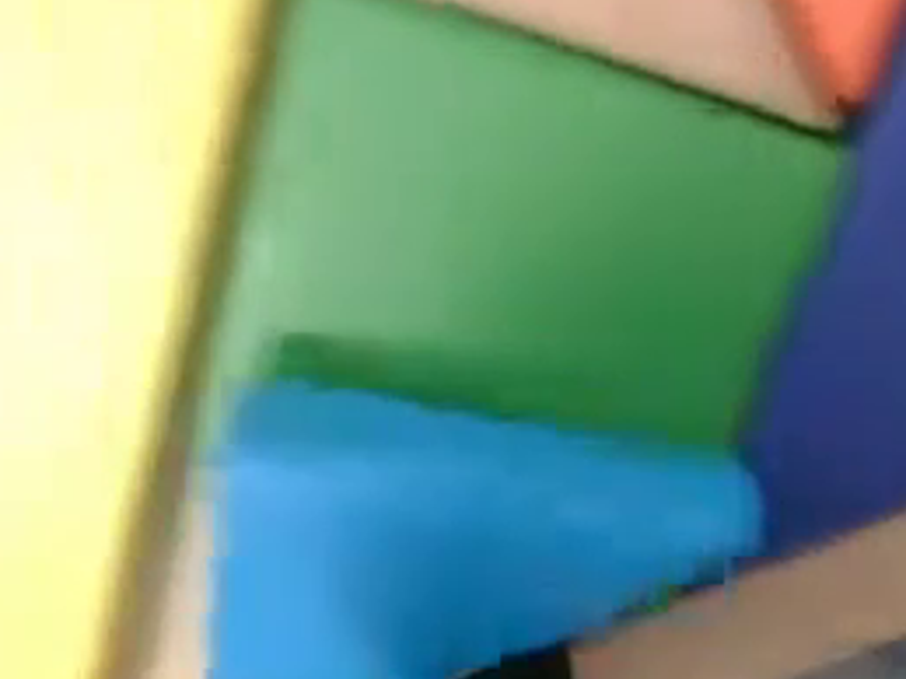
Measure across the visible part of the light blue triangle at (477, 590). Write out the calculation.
True size ≈ 3.2 cm
Edge pixels: (216, 579), (660, 598)
Size in pixels = √((660 - 216)² + (598 - 579)²) = 444 px
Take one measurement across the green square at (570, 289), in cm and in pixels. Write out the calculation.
True size ≈ 3.7 cm
Edge pixels: (237, 199), (771, 344)
Size in pixels = √((771 - 237)² + (344 - 199)²) = 553 px
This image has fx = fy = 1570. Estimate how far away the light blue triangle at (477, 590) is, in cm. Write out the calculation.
Distance from the camera = focal length × true size / size in pixels = 1570 × 3.2 / 444 = 11.3 cm
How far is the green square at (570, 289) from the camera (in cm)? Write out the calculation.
Distance from the camera = focal length × true size / size in pixels = 1570 × 3.7 / 553 = 10.5 cm
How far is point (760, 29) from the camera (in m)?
0.10
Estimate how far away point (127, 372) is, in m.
0.11
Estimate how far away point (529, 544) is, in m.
0.11
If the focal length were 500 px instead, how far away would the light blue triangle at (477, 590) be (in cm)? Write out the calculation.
Distance from the camera = focal length × true size / size in pixels = 500 × 3.2 / 444 = 3.6 cm
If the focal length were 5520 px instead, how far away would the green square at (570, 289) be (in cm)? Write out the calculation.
Distance from the camera = focal length × true size / size in pixels = 5520 × 3.7 / 553 = 36.9 cm
